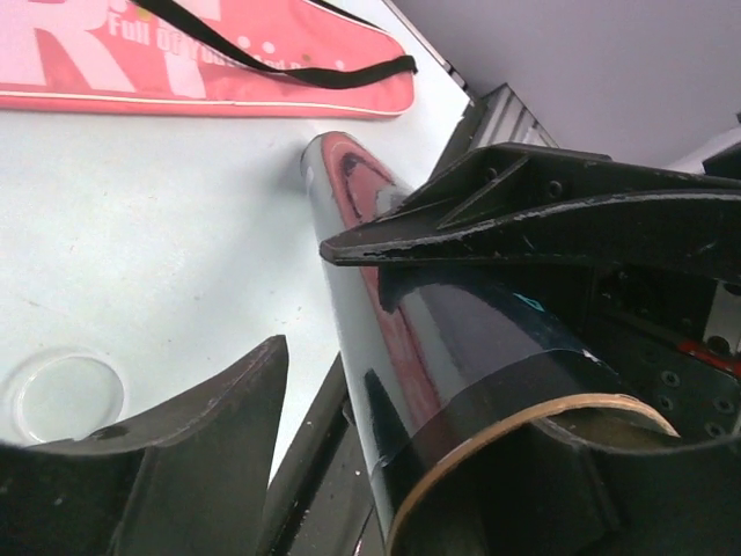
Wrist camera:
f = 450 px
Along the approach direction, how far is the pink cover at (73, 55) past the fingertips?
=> It's 10.4 inches.
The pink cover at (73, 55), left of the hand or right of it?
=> My answer: left.
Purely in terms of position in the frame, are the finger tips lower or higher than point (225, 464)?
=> The finger tips are higher in the frame.
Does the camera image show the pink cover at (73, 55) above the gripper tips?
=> Yes.
